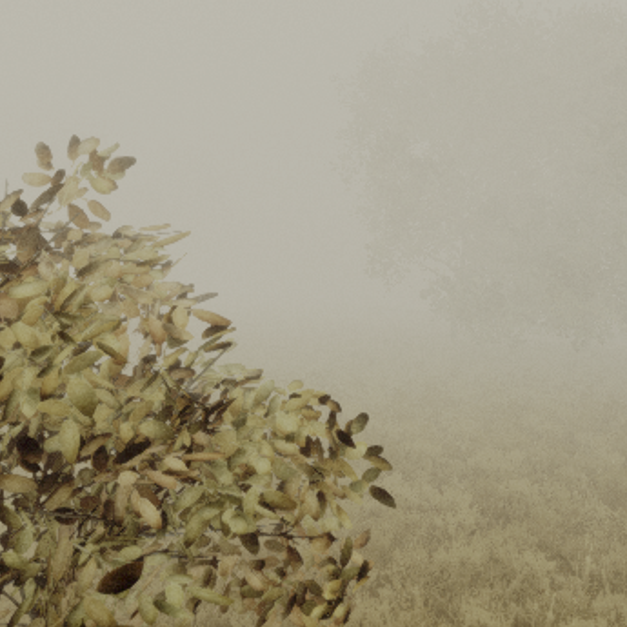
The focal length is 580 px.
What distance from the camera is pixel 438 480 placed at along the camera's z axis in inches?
397

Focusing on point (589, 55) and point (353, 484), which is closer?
point (353, 484)

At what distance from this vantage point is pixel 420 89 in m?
27.8

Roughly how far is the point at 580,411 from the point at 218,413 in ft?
41.6

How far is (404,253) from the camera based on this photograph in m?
32.5

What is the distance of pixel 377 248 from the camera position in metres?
28.6

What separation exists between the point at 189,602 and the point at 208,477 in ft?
3.28

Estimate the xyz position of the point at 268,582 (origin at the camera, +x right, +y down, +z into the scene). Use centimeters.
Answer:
(-22, 156, 380)

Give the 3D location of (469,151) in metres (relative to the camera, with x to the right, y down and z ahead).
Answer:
(8.66, -8.96, 30.41)

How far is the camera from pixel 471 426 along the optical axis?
13.2 m

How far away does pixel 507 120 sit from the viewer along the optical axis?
26366mm

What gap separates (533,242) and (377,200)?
1096 cm

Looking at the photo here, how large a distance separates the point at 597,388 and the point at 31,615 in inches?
712

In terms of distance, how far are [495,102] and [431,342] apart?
42.0 feet

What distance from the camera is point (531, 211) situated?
27656mm

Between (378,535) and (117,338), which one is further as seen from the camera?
(378,535)

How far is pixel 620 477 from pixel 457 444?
127 inches

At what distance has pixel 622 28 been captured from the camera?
22172 mm

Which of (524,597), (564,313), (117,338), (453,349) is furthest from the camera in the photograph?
(453,349)

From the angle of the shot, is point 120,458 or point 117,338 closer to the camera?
point 117,338

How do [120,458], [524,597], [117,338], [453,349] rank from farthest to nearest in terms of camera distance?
[453,349]
[524,597]
[120,458]
[117,338]

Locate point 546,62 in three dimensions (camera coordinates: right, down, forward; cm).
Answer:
(1104, -1194, 2502)

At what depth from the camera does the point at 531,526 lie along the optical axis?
7438 mm
